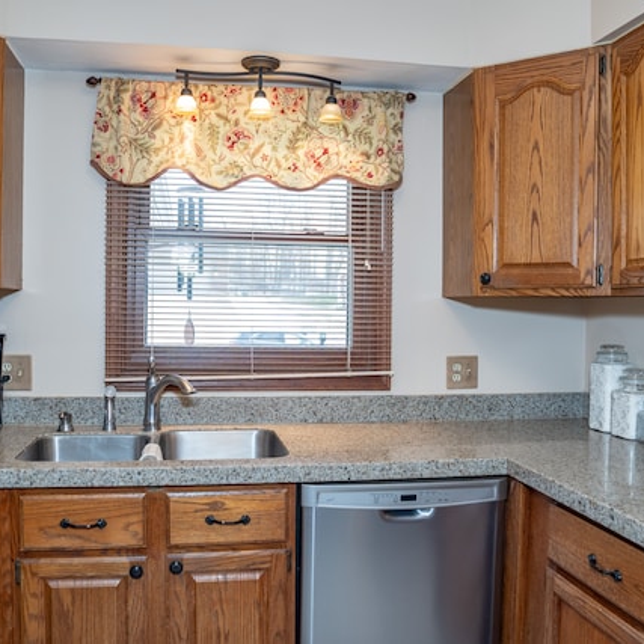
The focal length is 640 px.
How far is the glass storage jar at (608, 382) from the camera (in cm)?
205.1
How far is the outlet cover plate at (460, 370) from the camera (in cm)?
228.7
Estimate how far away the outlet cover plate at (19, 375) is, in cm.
209.4
